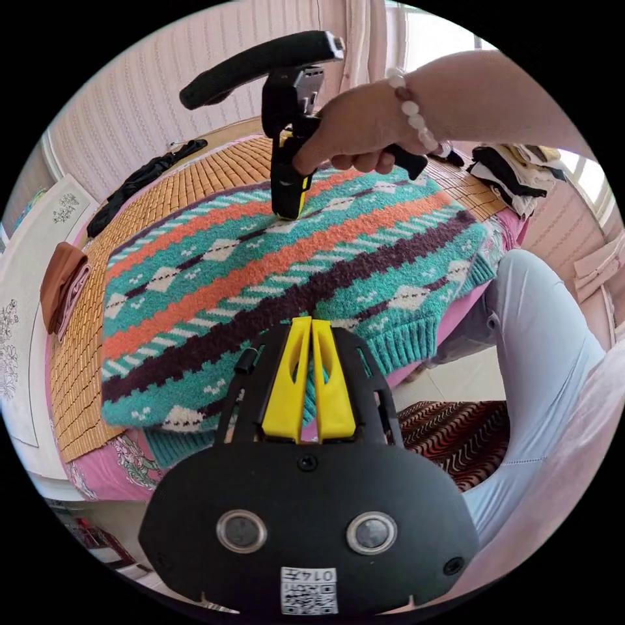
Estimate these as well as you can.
<question>How far away does the bamboo mat at (215,169) sit from the point where this was shot?</question>
<answer>Estimated at 377 millimetres.</answer>
<question>How far away does the point at (225,374) sit from the point where this was shot?</question>
<answer>Estimated at 131 millimetres.</answer>
<question>How far away does the patterned wool sweater at (260,273) sit from the point where this was shot?</question>
<answer>Estimated at 162 millimetres.</answer>
<question>How far away does the point at (201,324) sit from the point where this was shot?</question>
<answer>Estimated at 143 millimetres.</answer>
<question>How far away does the point at (450,244) sit from the point where this was shot?</question>
<answer>Estimated at 179 millimetres.</answer>
<question>How far away does the point at (321,221) sit from the point where this was shot?</question>
<answer>Estimated at 184 millimetres.</answer>
<question>Depth to the point at (265,365), please.</question>
<answer>The camera is 85 millimetres from the point at (265,365).</answer>
